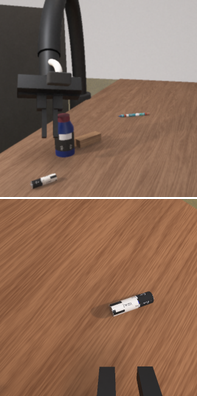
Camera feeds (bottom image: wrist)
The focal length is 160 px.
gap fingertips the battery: 8.6 centimeters.
